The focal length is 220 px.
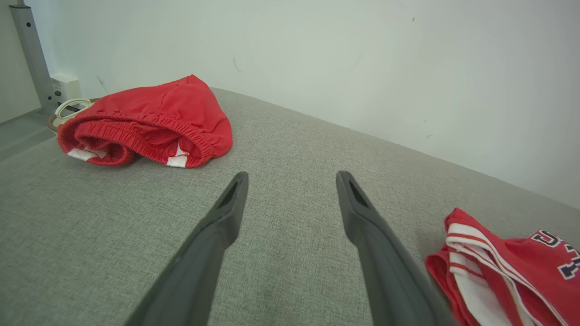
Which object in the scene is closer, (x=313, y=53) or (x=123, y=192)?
(x=123, y=192)

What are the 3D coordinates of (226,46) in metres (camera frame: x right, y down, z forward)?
(-0.153, -0.278, 0.555)

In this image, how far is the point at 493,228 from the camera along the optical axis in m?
0.260

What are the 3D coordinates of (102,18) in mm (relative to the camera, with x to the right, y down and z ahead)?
(-503, -377, 573)

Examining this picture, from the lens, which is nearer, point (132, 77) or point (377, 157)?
point (377, 157)

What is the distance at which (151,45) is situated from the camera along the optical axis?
1.923 ft

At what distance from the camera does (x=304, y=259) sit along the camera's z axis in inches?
6.89

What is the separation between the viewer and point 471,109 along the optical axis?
0.527m

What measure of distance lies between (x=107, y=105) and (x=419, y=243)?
34.0cm

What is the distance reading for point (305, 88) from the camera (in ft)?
1.870

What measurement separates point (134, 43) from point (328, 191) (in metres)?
0.678

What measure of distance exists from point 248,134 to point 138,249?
0.597ft

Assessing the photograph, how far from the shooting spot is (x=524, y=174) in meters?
0.576

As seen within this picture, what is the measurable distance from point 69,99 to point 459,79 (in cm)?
110.9

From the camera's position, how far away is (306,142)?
317mm

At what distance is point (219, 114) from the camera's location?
274 mm

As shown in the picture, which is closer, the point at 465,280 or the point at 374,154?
the point at 465,280

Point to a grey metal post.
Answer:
[27,49]

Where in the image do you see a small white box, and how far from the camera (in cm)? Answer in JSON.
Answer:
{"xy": [66, 85], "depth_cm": 65.3}
